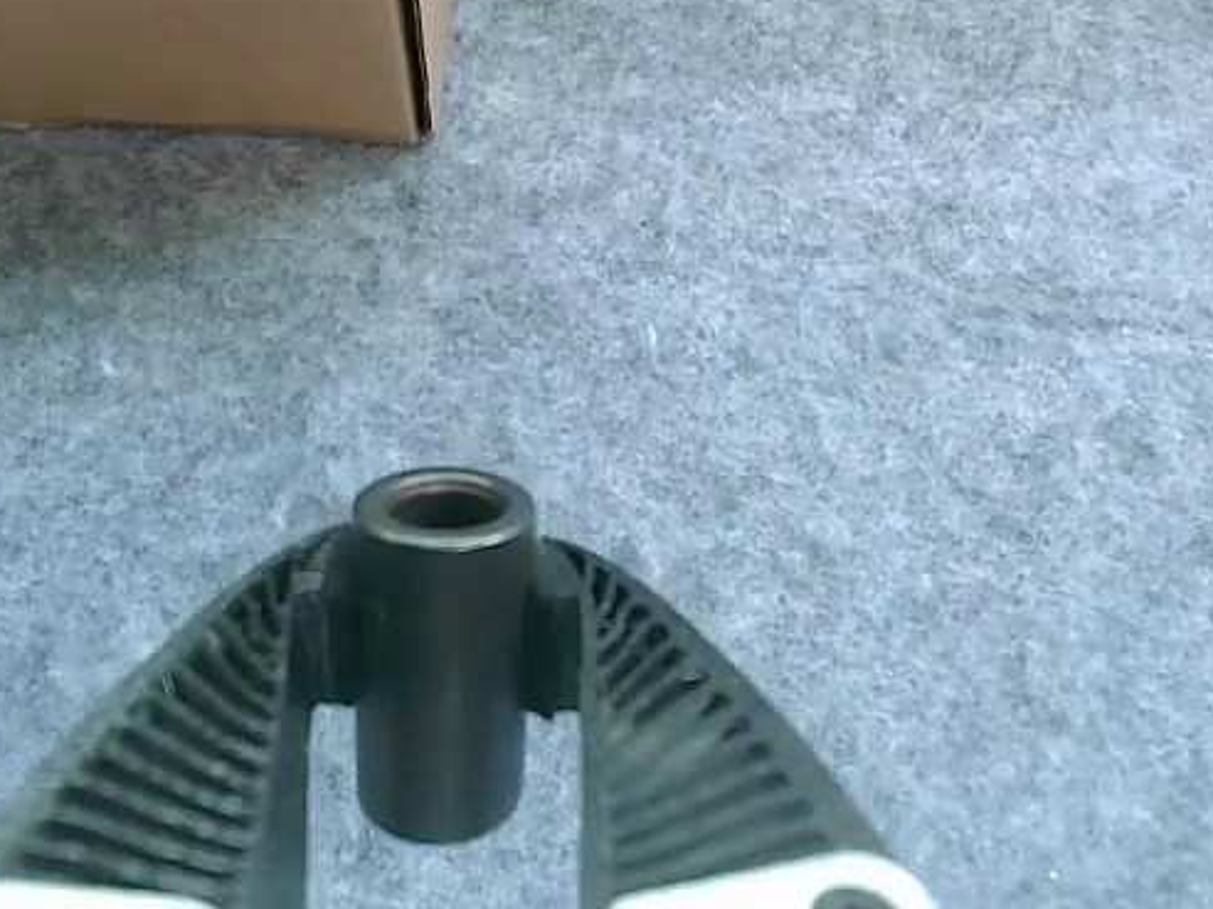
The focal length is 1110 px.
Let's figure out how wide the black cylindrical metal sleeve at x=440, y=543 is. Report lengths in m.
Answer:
0.016 meters
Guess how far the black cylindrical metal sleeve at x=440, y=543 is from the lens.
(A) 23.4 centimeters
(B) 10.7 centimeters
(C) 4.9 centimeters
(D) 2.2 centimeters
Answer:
B
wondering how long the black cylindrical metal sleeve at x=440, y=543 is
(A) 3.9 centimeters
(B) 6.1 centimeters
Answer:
A
